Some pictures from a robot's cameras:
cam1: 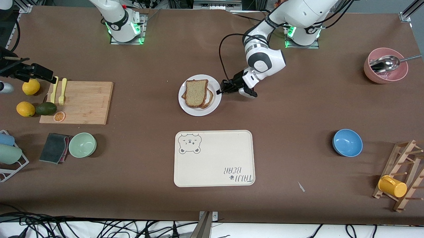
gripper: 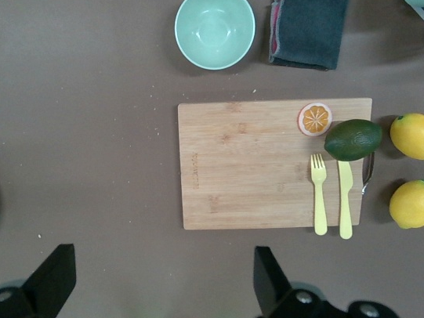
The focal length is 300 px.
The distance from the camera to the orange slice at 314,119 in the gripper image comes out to fifty-one centimetres.
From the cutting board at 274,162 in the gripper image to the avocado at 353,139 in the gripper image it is thirteen centimetres.
